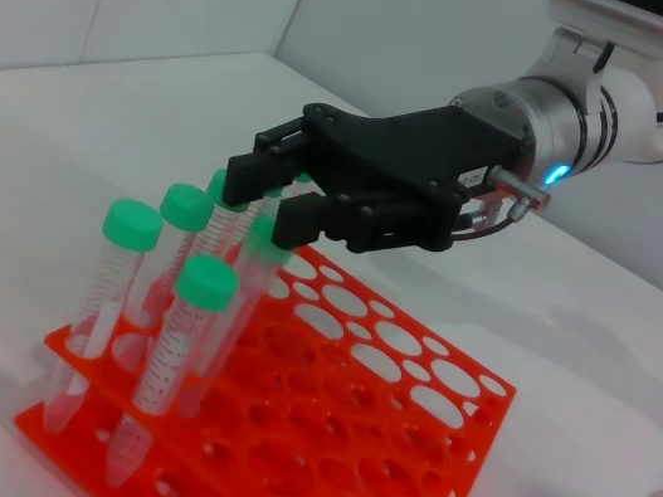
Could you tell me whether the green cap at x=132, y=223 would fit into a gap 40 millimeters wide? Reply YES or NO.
YES
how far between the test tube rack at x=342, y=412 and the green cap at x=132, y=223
Approx. 143 millimeters
